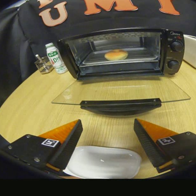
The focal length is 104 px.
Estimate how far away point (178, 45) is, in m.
0.195
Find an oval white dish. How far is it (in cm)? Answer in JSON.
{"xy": [104, 161], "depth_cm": 14.1}
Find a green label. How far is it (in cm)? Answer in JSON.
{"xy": [53, 54], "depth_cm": 40.7}
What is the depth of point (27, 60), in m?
0.822
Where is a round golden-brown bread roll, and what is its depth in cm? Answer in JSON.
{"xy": [116, 54], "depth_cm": 30.8}
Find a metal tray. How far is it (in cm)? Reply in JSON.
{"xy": [145, 58], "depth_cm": 28.1}
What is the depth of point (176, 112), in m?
0.192
